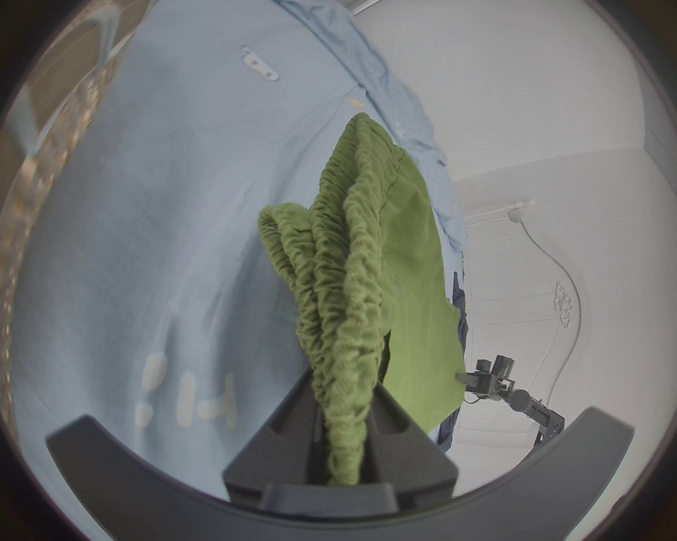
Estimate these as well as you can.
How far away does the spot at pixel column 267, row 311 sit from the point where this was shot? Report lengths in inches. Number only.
3.8
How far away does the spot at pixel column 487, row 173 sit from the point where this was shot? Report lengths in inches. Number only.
47.3
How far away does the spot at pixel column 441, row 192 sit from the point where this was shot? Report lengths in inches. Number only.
20.7
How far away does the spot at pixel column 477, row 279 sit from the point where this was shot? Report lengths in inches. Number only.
35.9
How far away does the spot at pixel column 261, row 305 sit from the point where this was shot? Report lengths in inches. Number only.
3.8
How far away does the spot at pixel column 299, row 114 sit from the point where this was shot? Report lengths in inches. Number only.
5.4
